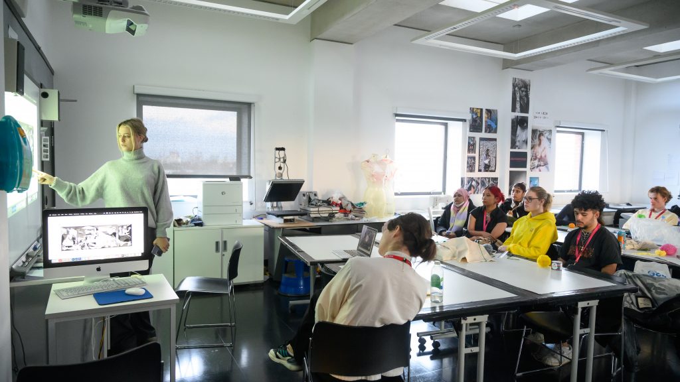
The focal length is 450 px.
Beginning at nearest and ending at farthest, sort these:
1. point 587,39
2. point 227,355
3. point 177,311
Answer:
point 227,355
point 177,311
point 587,39

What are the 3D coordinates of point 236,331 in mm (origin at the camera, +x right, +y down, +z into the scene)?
(-843, 1147, 3713)

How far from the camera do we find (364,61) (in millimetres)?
6141

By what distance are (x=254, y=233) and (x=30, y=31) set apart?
105 inches

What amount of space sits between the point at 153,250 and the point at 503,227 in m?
3.33

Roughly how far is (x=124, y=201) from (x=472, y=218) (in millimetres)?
3428

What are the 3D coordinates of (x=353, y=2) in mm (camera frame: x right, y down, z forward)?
(139, -1935, 4656)

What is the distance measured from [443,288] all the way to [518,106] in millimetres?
5550

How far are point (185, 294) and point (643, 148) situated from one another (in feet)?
27.3

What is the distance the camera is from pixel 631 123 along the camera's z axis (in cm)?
854

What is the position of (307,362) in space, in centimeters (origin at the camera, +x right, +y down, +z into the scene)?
(-16, 85, 226)

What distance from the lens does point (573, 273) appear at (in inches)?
118

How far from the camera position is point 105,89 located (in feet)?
15.8

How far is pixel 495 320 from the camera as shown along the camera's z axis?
4074 millimetres

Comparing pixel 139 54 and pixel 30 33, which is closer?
pixel 30 33

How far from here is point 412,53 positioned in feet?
21.3

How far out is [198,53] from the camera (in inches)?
205

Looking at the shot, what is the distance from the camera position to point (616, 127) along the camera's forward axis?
27.9ft

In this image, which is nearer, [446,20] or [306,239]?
[306,239]

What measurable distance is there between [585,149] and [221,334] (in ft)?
24.8

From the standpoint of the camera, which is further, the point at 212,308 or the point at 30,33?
the point at 212,308

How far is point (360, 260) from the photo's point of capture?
6.29 ft

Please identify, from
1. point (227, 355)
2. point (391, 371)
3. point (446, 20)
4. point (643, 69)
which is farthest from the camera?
point (643, 69)
